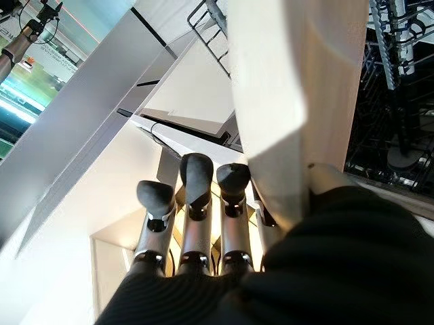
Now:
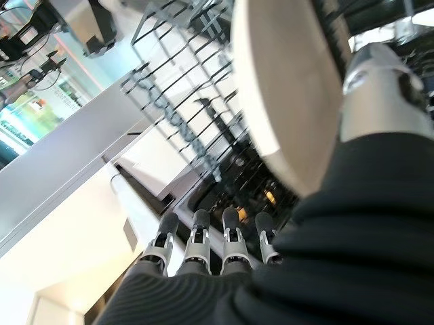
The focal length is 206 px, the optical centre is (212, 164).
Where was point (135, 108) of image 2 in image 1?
[140, 56]
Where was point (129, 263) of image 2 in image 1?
hidden
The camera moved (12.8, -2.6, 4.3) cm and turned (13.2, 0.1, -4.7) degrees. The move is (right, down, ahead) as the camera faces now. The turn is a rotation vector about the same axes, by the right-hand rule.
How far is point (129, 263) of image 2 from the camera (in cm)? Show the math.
Same point in image 1: hidden, so can't triangulate
Estimated depth ≈ 116.0 cm
